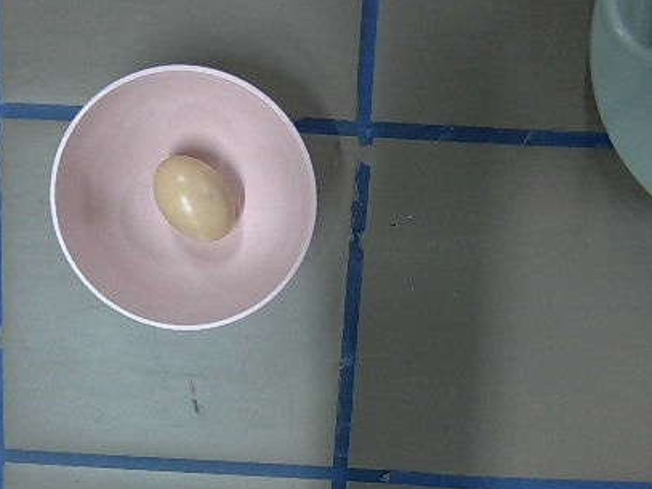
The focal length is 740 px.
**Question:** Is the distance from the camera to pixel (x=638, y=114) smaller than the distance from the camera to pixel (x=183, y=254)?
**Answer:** yes

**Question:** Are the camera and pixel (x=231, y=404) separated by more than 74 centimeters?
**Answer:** no

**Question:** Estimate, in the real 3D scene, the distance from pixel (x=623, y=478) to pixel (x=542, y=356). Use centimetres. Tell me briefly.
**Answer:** They're about 10.8 centimeters apart.

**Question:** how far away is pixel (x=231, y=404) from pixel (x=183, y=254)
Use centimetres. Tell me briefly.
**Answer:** Straight line: 11.1 centimeters.

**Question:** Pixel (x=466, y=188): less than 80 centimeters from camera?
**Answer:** yes

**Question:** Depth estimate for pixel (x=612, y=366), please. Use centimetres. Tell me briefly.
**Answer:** I'd estimate 51.1 centimeters.

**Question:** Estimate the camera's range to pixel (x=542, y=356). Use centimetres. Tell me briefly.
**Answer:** 50.8 centimeters, roughly.

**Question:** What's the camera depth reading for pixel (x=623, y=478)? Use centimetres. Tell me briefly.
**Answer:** Pixel (x=623, y=478) sits about 52.6 centimeters away.

